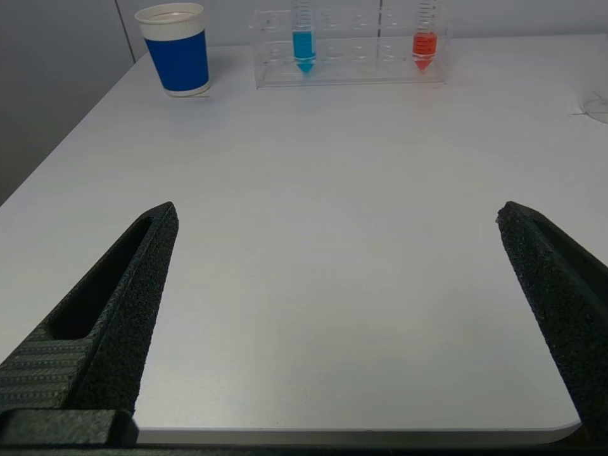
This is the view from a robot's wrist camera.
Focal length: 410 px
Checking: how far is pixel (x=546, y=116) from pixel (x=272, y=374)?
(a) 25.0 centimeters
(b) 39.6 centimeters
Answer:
(b)
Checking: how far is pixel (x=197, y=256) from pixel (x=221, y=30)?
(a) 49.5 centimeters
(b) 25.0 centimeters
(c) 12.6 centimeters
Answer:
(a)
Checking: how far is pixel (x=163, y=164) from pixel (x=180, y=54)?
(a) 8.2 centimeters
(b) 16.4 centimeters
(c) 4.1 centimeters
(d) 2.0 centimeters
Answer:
(b)
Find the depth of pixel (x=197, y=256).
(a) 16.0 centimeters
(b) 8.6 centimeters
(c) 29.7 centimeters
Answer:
(c)
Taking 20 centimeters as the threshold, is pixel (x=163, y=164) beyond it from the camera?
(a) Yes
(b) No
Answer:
(a)
